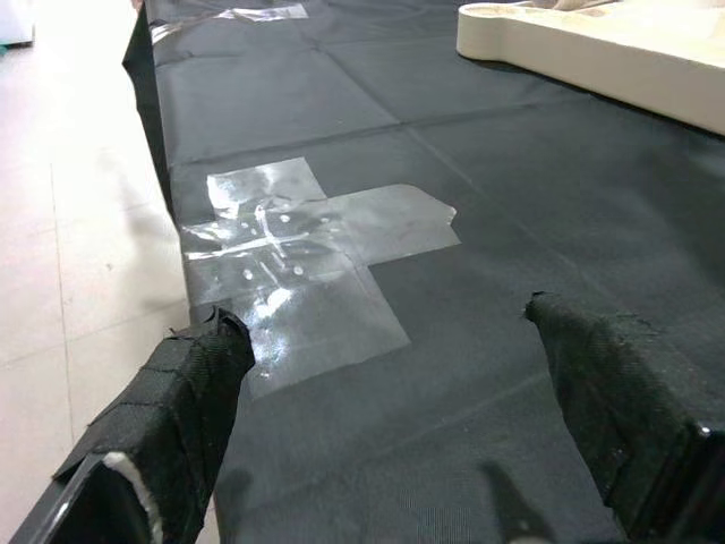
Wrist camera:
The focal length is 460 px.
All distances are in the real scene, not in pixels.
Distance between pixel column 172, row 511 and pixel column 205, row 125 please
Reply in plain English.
Estimated: 34.8 centimeters.
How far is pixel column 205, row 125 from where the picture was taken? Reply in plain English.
Maybe 36.7 centimeters.
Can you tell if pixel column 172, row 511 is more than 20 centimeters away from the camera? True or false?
false
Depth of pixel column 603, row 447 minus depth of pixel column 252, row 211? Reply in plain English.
Roughly -19.8 centimeters.
